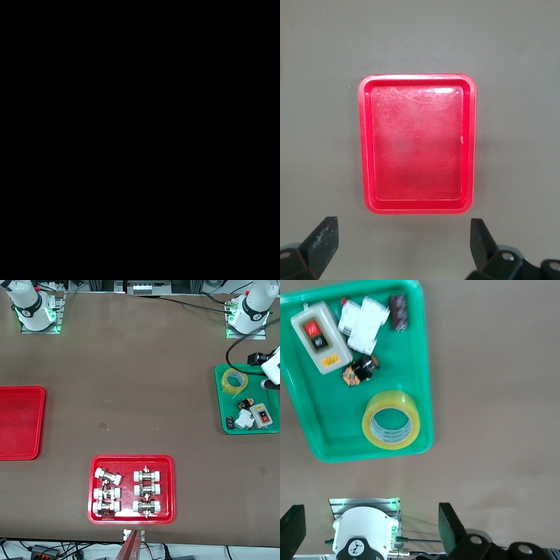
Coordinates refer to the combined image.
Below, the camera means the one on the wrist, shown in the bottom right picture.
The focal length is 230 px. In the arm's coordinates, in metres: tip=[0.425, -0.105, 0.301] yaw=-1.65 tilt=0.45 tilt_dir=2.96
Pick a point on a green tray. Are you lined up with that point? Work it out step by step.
Green tray: at (368, 457)
Spot straight below the gripper: (388, 374)
Offset right in the image ≈ -0.045 m
Offset up in the image ≈ -0.178 m
Image right, in the arm's axes = (cos(yaw), sin(yaw)) = (cos(-1.65), sin(-1.65)) = (-0.079, -0.997)
Image up, in the arm's axes = (-sin(yaw), cos(yaw)) = (0.997, -0.079)
Move = offset right × image right + offset up × image up = -0.045 × (-0.079, -0.997) + (-0.178) × (0.997, -0.079) = (-0.174, 0.059) m
Target = tip + move = (0.425, -0.105) + (-0.174, 0.059) = (0.251, -0.046) m
Distance to move = √((-0.174)² + 0.059²) = 0.184 m
Lined up (within 0.02 m)? 0.184 ≥ 0.02, so no
